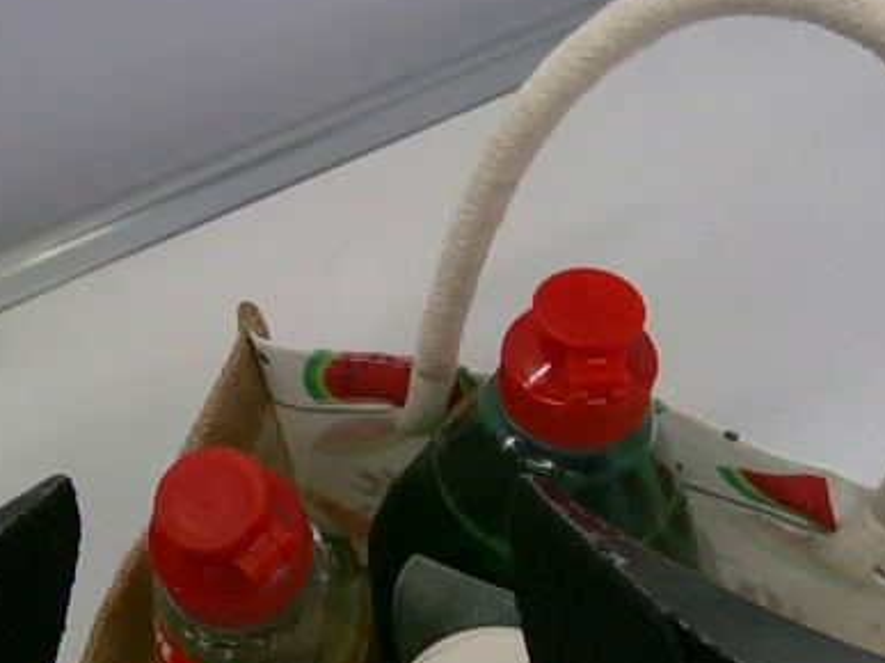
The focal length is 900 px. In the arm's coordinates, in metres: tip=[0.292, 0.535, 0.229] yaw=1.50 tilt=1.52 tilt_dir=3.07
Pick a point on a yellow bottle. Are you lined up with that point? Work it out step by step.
Yellow bottle: at (238, 609)
Spot straight below the gripper: (299, 531)
Gap right in the picture ≈ -0.012 m
Gap up in the picture ≈ -0.010 m
Picture right, in the arm's axes = (cos(yaw), sin(yaw)) = (cos(1.50), sin(1.50)) = (0.071, 0.997)
Picture up, in the arm's axes = (-sin(yaw), cos(yaw)) = (-0.997, 0.071)
Move = gap right × picture right + gap up × picture up = -0.012 × (0.071, 0.997) + (-0.010) × (-0.997, 0.071) = (0.009, -0.013) m
New position = tip + move = (0.292, 0.535) + (0.009, -0.013) = (0.301, 0.522) m
Length of the move = √(0.009² + (-0.013)²) = 0.016 m
Lined up (within 0.02 m)? 0.016 < 0.02, so yes
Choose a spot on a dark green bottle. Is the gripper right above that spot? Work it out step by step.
Dark green bottle: at (554, 440)
Spot straight below the gripper: (299, 531)
Gap right in the picture ≈ 0.049 m
Gap up in the picture ≈ 0.021 m
Picture right, in the arm's axes = (cos(yaw), sin(yaw)) = (cos(1.50), sin(1.50)) = (0.071, 0.997)
Picture up, in the arm's axes = (-sin(yaw), cos(yaw)) = (-0.997, 0.071)
Move = gap right × picture right + gap up × picture up = 0.049 × (0.071, 0.997) + 0.021 × (-0.997, 0.071) = (-0.017, 0.050) m
New position = tip + move = (0.292, 0.535) + (-0.017, 0.050) = (0.275, 0.585) m
Length of the move = √((-0.017)² + 0.050²) = 0.053 m
Lined up (within 0.02 m)? 0.053 ≥ 0.02, so no
